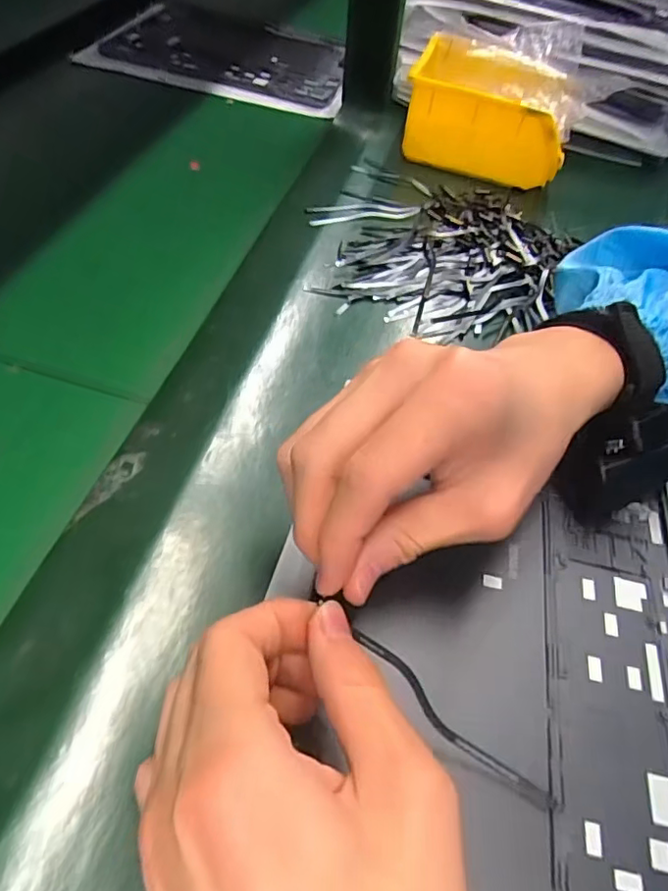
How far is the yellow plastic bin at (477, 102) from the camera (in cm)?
48.8
